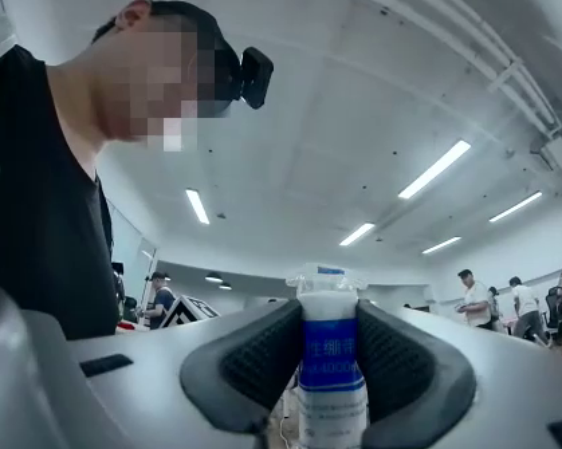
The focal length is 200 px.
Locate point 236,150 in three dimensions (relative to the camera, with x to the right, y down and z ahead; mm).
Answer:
(-818, -1287, 3504)

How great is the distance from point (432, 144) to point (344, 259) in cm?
373.1

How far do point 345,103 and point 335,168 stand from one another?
1.30m

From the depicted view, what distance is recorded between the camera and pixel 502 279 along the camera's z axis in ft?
10.01

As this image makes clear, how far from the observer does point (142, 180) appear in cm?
447.9

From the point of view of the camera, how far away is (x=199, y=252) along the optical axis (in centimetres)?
502.4

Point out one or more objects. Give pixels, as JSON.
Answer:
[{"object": "bottle", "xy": [330, 397]}]

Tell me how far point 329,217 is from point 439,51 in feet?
13.47

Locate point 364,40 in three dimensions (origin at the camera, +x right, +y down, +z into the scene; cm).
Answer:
(80.8, -202.1, 156.2)

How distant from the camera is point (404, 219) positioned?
433.3 cm

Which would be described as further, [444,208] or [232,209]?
[232,209]

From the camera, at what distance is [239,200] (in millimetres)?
4860

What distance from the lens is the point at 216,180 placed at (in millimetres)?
4303

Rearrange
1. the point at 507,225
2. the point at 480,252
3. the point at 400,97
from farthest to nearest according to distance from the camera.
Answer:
the point at 480,252 > the point at 507,225 > the point at 400,97

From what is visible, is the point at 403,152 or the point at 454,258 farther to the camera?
the point at 454,258

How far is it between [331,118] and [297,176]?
4.724ft

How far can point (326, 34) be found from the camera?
161.4 centimetres

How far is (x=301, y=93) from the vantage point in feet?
7.71
